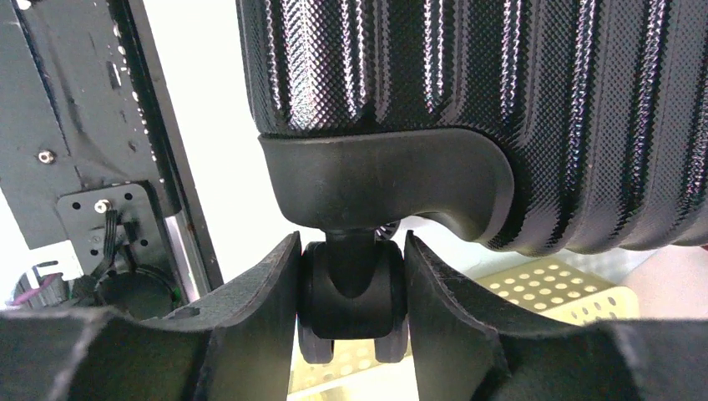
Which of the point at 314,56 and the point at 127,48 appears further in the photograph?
the point at 127,48

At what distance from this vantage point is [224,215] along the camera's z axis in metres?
0.306

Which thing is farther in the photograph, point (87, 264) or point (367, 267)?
point (87, 264)

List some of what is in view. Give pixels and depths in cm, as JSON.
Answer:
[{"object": "black caster wheel", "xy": [354, 292], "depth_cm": 11.6}, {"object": "luggage shell", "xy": [501, 100], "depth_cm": 9.6}]

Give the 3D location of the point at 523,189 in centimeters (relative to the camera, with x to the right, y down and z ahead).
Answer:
(4.8, -0.3, 10.4)

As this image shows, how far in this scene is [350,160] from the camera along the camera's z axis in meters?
0.094

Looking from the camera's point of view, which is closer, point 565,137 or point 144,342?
point 144,342

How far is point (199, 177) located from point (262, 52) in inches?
9.14

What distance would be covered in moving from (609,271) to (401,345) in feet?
1.258

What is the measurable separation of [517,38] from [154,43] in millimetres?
274

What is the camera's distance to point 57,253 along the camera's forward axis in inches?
11.54

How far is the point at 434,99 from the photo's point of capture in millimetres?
93

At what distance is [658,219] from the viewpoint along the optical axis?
111 mm

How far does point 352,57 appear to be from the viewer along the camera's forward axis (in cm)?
8.7

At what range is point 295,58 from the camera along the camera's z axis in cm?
8.8

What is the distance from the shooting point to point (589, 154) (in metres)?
0.100

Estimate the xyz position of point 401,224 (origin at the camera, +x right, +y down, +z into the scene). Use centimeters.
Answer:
(4.0, 2.2, 33.0)

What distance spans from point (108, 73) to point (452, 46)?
0.923 ft
